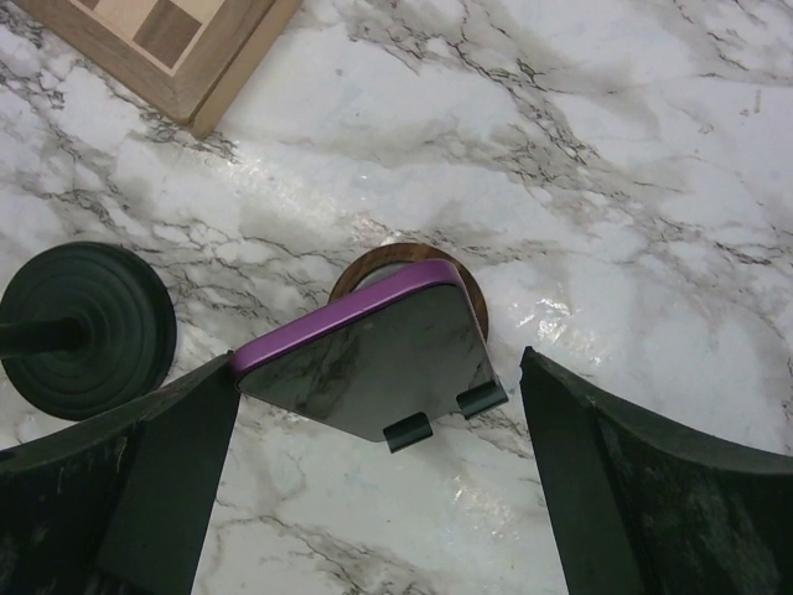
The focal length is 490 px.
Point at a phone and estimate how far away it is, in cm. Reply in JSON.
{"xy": [392, 358], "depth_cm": 16.1}
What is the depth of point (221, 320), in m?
0.298
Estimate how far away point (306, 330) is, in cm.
12.6
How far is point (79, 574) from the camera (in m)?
0.075
